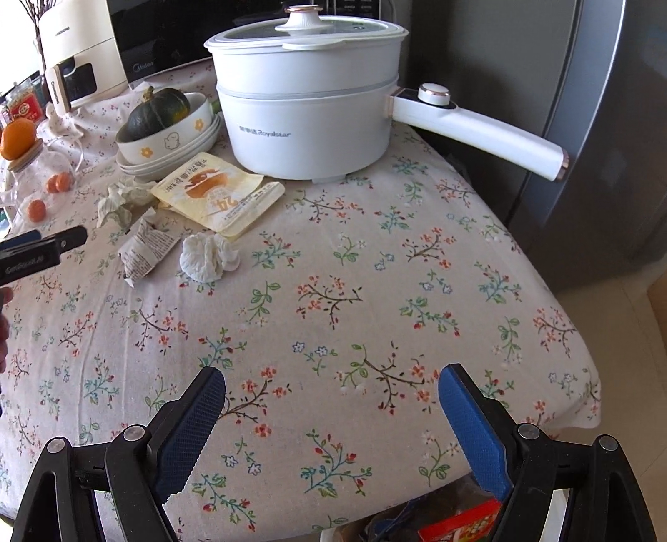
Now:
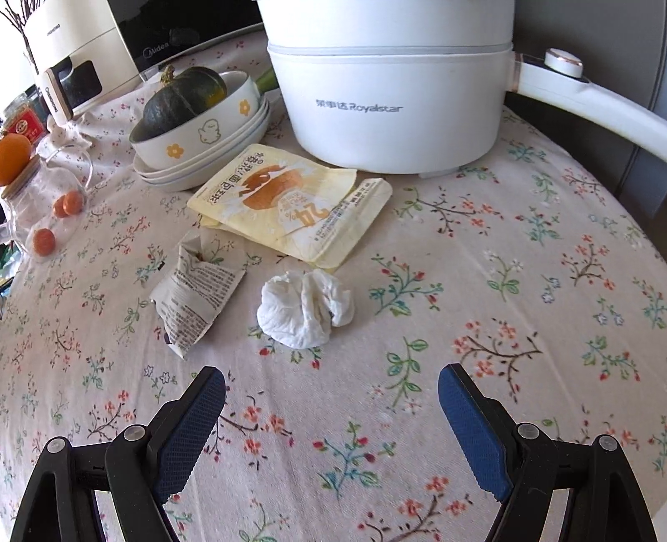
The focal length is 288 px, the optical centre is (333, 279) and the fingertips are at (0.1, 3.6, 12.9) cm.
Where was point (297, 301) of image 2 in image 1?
[202, 251]
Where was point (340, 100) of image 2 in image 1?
[253, 127]
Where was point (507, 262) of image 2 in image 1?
[353, 241]
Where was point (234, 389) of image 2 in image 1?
[160, 307]
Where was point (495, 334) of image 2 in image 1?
[328, 285]
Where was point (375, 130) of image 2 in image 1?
[274, 149]
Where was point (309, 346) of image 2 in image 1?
[207, 280]
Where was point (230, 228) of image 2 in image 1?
[175, 209]
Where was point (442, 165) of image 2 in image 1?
[325, 174]
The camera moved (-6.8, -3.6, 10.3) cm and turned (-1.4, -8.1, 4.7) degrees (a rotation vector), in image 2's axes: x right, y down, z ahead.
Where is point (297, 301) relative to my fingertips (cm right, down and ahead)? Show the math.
Same point in image 1: (202, 251)
Lens distortion: too large to triangulate
Estimated depth ~ 16.1 cm
Right of the camera = (x - centre x) * depth / focal length = (297 - 333) * 16.1 / 288 = -2.0 cm
Down from the camera = (y - centre y) * depth / focal length = (301 - 279) * 16.1 / 288 = 1.2 cm
Offset = (right, down, depth) - fingertips = (-2.0, 1.2, 16.1) - (0.1, 3.6, 12.9) = (-2.1, -2.4, 3.2) cm
Between the fingers? no
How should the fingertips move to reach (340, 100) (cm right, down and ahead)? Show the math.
Same point in image 1: (253, 127)
Lens distortion: too large to triangulate
Estimated depth ~ 18.0 cm
Right of the camera ~ 0.6 cm
Down from the camera ~ -13.1 cm
Offset = (right, down, depth) - fingertips = (0.6, -13.1, 18.0) - (0.1, 3.6, 12.9) = (0.5, -16.7, 5.1) cm
Between the fingers? no
